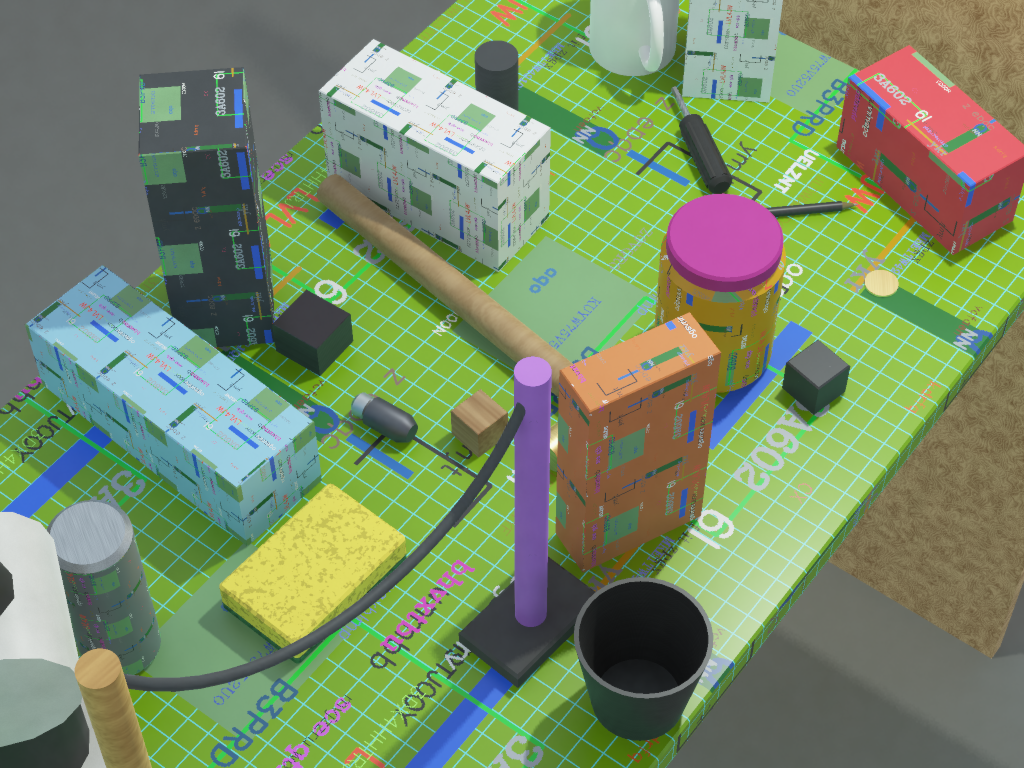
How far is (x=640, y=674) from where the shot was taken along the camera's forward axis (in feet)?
4.457

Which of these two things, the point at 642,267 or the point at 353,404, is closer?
the point at 353,404

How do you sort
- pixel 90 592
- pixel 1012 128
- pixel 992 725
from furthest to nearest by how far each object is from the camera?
pixel 992 725
pixel 1012 128
pixel 90 592

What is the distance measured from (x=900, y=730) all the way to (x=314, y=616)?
1118 millimetres

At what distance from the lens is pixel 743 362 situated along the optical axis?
1.471m

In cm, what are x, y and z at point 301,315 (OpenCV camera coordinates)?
(-14.9, -4.9, 150.3)

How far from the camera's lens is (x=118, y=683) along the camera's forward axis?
0.977 meters

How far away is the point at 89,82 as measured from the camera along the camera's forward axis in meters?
2.909

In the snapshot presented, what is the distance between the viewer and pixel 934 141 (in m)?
1.543

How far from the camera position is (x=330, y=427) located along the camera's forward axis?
148.3 centimetres

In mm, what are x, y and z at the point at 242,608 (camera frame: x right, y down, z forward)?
(-174, 145, 1369)

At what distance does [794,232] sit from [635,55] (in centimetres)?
20.3

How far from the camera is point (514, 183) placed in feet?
4.971

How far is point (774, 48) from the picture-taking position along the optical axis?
5.335ft

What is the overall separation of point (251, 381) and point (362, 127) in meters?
0.233

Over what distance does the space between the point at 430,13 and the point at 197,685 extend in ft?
6.723

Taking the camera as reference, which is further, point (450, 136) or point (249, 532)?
point (450, 136)
